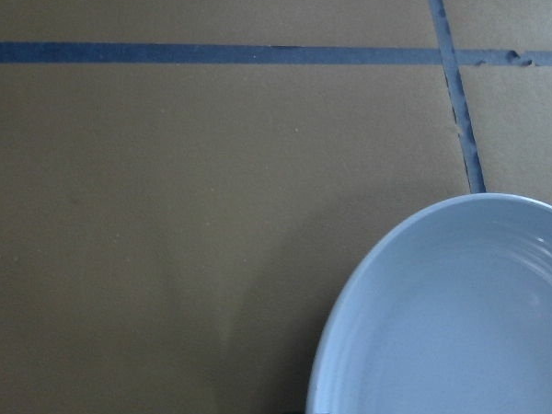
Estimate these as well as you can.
- the surface at (x=331, y=361) z distance from camera: 17.4 cm
- the surface at (x=42, y=118) z distance from camera: 17.9 cm
- camera depth of the surface at (x=506, y=362): 20.9 cm
- viewer distance to the surface at (x=53, y=9): 19.0 cm
- the surface at (x=506, y=362) distance from the surface at (x=302, y=199): 12.9 cm
- the surface at (x=437, y=201) depth from viewpoint: 22.2 cm
- camera range to the surface at (x=302, y=199): 20.3 cm
- distance camera to the surface at (x=256, y=176): 19.9 cm
